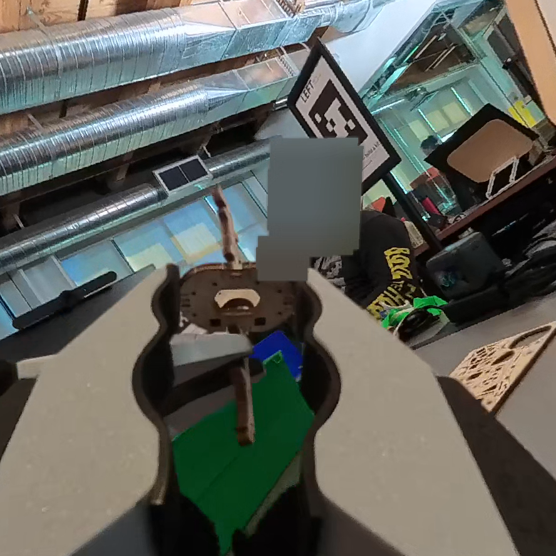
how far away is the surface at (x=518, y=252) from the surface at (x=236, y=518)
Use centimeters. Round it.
about 300 cm
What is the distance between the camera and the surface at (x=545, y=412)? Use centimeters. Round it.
about 30 cm
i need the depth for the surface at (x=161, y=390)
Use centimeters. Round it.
about 10 cm
